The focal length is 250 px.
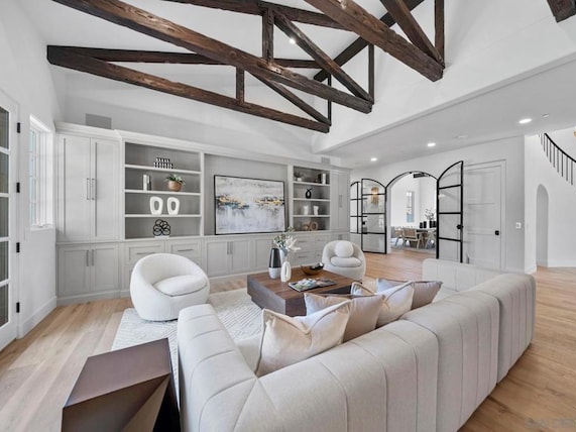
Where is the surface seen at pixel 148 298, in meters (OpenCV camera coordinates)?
(-1.53, 0.91, 2.82)

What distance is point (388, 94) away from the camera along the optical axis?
13.0ft

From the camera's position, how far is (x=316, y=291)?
8.89ft

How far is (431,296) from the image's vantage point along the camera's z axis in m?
1.64

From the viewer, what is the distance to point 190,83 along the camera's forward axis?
4660 mm

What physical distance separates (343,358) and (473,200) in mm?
5989

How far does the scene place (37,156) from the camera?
128 inches

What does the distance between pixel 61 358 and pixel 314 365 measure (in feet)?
8.40

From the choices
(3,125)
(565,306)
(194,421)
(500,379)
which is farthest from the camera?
(565,306)

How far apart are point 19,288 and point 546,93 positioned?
6.22 m

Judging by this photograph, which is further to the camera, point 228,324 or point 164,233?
point 164,233

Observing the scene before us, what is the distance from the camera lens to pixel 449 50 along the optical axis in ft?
10.2

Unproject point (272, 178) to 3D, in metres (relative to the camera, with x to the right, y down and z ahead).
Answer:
(-0.31, -0.83, 5.46)

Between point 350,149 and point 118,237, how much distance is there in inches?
187

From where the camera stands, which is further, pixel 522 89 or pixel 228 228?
pixel 228 228

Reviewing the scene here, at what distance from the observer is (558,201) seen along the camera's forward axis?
5.58 m

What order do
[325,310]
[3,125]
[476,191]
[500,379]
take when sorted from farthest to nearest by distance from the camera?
[476,191], [3,125], [500,379], [325,310]

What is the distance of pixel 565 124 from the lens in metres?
3.94

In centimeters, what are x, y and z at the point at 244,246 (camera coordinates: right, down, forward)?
(-83, 60, 487)

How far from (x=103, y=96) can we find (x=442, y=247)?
291 inches

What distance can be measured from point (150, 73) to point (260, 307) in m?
4.22

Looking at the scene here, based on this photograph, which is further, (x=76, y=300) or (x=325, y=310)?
(x=76, y=300)

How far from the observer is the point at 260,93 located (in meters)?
5.35
